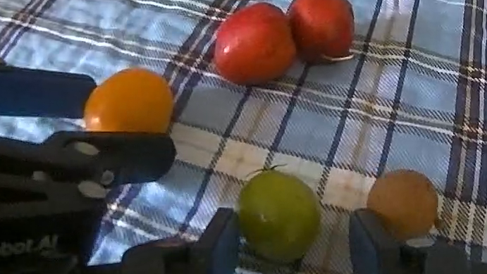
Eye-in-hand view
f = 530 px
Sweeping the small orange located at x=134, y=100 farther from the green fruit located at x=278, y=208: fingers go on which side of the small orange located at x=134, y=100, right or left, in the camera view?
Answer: Right.
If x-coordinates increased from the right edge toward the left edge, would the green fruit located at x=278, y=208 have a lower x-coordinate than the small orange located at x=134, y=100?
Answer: Yes.
